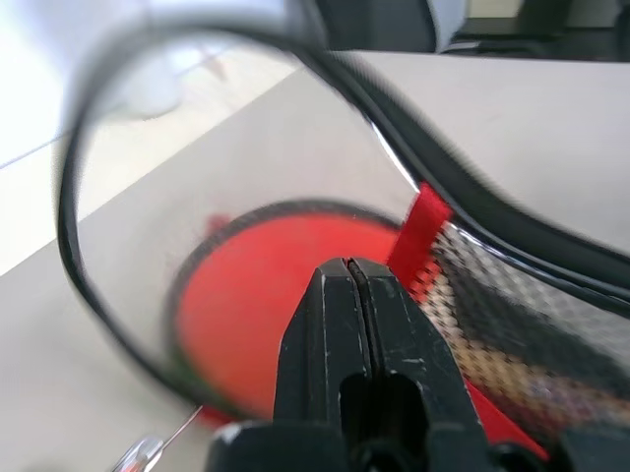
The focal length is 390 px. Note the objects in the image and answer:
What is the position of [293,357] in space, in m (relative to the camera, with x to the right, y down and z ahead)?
(-0.003, 0.020, 0.066)

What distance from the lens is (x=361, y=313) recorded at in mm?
71

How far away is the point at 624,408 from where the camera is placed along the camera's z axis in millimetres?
141

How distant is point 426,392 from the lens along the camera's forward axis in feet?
0.19

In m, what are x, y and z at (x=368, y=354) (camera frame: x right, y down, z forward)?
(0.009, 0.019, 0.064)

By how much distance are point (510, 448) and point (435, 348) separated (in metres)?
0.02

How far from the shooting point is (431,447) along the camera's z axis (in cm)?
5.4

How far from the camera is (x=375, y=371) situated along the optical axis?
0.203 feet

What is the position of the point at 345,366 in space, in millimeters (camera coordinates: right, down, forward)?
(5, 20, 60)

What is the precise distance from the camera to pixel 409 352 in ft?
0.21

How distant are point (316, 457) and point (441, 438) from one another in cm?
1.9

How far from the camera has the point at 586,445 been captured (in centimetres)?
5.2

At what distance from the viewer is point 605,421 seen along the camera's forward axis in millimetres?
144

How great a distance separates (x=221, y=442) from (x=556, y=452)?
1.84 inches

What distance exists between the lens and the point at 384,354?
2.45 inches

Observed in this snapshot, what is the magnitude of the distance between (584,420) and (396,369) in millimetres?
134

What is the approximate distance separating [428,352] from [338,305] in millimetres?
18
